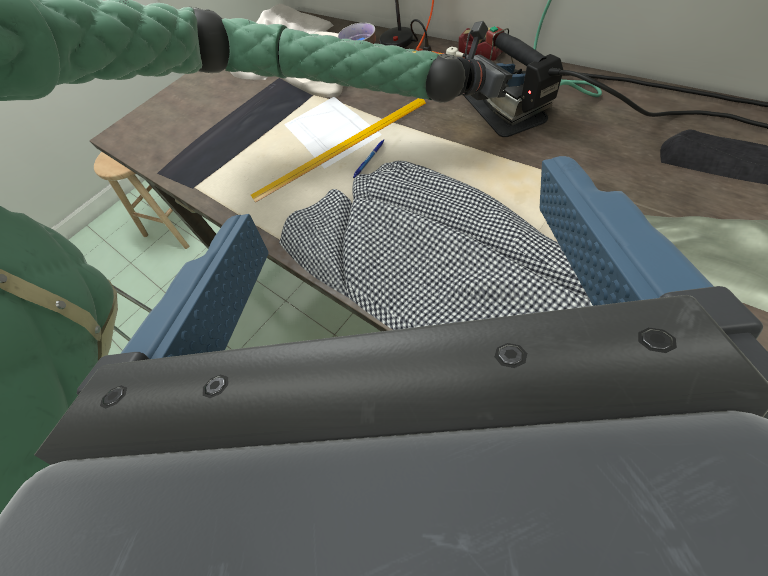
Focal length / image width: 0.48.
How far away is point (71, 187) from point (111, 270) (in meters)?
0.556

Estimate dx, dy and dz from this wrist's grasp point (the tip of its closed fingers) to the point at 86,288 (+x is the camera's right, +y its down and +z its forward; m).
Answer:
(-0.342, 0.031, 0.286)

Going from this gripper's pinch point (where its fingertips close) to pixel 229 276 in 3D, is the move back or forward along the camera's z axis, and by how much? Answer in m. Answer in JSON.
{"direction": "back", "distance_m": 0.019}

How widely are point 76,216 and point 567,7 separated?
253.9cm

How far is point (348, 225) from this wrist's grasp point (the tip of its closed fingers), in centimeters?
65.5

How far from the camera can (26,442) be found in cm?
33.8

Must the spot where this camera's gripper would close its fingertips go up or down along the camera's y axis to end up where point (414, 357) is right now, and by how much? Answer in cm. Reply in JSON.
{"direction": "down", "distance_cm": 4.2}

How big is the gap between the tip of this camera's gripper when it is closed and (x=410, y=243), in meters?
0.608

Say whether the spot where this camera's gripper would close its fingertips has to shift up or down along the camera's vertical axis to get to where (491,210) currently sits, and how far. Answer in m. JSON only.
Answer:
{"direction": "up", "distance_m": 0.122}

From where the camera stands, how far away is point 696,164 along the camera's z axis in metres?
0.746

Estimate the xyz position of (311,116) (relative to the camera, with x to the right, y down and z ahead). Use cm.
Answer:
(-20.2, -47.7, 106.4)

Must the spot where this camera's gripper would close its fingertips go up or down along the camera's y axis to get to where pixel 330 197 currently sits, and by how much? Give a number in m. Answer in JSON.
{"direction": "up", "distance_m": 0.170}

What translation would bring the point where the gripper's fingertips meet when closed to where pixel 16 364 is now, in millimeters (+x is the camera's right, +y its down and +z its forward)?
(-330, 98, 190)

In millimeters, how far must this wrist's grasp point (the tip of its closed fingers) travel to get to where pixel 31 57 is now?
555

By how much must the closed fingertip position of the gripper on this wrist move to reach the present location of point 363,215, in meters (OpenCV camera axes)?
(-0.046, -0.120, 0.644)

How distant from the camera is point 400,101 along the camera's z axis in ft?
3.397

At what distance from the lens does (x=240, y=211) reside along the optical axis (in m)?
0.908

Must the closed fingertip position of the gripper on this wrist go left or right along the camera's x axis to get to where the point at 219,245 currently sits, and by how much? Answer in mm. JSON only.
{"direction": "left", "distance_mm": 61}

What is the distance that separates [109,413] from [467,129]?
98.5cm

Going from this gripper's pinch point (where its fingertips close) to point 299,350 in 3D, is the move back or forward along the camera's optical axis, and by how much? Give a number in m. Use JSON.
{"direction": "back", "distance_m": 0.080}
